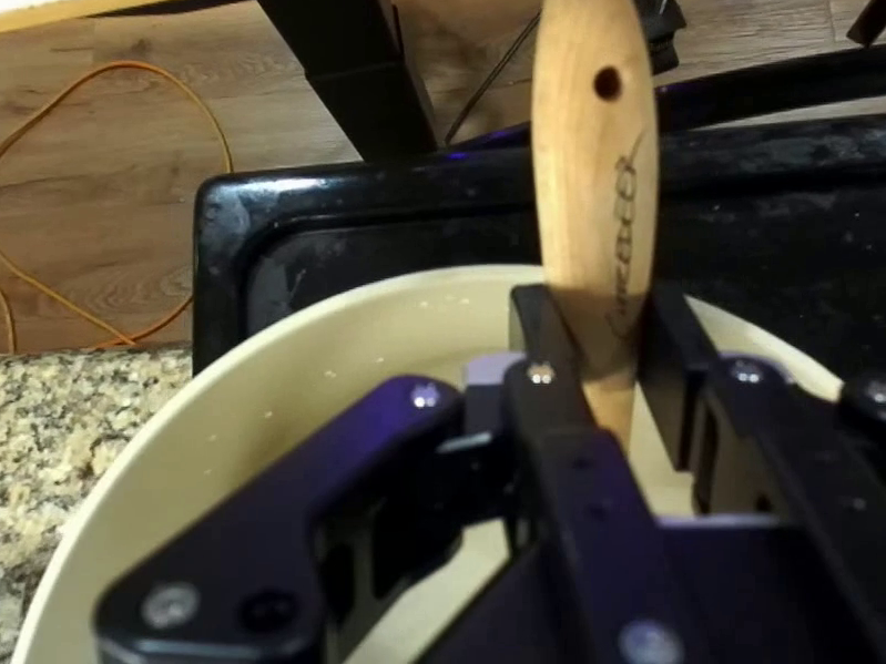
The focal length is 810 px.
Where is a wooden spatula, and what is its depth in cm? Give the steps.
Pixel: (591, 89)
Edge pixels: (536, 200), (657, 200)
Size in pixels = 657 - 536 = 121 px
Physical size ≈ 2.3 cm
Distance from the camera = focal length × physical size / size in pixels = 810 × 2.3 / 121 = 15.4 cm
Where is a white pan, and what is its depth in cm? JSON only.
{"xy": [414, 324], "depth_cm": 22.0}
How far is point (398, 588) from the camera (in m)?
0.116
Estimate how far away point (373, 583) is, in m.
0.109
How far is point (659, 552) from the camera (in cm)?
8.0
